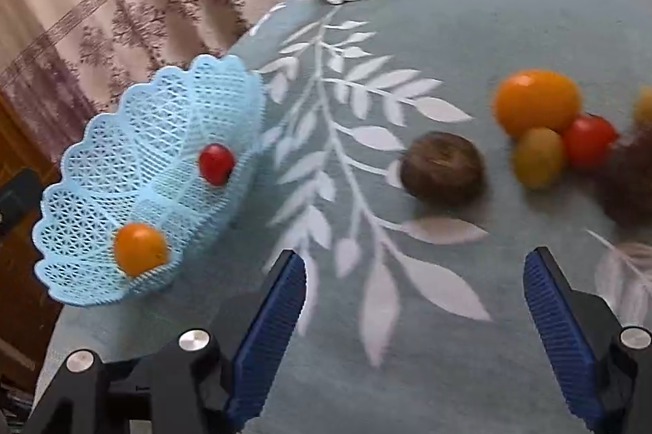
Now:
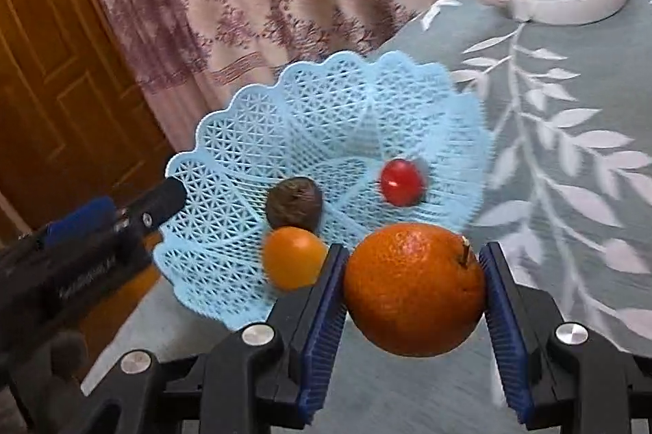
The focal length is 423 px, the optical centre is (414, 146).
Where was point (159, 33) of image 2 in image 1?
[60, 110]
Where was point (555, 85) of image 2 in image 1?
[354, 47]
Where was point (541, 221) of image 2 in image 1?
[333, 164]
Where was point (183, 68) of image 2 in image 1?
hidden
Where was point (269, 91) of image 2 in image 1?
[114, 117]
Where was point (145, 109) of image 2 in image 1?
hidden
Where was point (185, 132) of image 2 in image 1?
hidden
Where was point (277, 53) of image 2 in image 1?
hidden
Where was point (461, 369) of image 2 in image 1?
hidden
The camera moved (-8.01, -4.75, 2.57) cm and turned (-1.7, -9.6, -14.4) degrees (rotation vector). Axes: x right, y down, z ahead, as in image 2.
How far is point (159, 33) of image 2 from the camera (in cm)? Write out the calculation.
Same point in image 1: (60, 110)
Lens distortion: too large to triangulate
Depth by eye ≈ 118.7 cm
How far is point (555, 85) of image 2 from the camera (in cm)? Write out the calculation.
Same point in image 1: (354, 47)
Lens distortion: too large to triangulate
Depth by eye ≈ 31.8 cm
